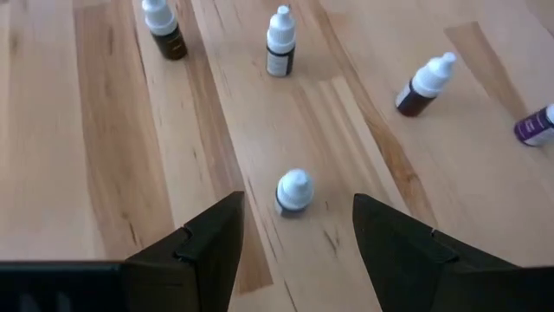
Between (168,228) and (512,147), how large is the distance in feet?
0.72

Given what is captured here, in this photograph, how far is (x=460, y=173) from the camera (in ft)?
0.57

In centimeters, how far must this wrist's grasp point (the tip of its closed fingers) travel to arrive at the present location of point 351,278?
6.6

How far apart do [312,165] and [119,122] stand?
0.408 feet

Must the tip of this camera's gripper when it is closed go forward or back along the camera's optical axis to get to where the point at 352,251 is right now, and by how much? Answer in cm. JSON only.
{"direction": "forward", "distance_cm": 4.4}

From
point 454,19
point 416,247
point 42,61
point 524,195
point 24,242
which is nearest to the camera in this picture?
point 416,247

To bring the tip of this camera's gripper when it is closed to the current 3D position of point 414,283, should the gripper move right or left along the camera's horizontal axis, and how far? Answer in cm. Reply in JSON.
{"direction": "right", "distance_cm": 2.2}

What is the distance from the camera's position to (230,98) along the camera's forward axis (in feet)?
0.61

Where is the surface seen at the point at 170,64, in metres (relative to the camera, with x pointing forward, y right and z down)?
(0.194, -0.075, -0.065)

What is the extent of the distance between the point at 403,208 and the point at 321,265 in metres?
0.06

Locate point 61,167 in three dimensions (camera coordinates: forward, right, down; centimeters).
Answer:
(16.4, -12.8, 0.5)

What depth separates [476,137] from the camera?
183 millimetres

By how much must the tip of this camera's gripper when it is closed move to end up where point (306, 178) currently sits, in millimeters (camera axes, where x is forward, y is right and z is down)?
(9, 2, -11)

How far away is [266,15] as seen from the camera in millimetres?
215

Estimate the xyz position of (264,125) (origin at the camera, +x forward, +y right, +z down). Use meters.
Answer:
(0.180, -0.009, -0.021)

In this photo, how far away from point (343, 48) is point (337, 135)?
0.235 ft

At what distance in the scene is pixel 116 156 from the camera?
0.17m

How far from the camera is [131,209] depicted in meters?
0.16

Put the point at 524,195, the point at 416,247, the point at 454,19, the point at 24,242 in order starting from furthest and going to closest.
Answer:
the point at 454,19, the point at 524,195, the point at 24,242, the point at 416,247

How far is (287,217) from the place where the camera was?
0.16m

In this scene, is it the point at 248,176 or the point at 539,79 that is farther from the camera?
the point at 539,79

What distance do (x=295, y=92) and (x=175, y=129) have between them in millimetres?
82

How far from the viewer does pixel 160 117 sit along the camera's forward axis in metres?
0.18

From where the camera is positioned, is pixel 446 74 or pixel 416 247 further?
pixel 446 74

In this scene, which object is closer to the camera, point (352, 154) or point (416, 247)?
point (416, 247)

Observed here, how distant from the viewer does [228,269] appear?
8.5cm

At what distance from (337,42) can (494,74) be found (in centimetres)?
11.7
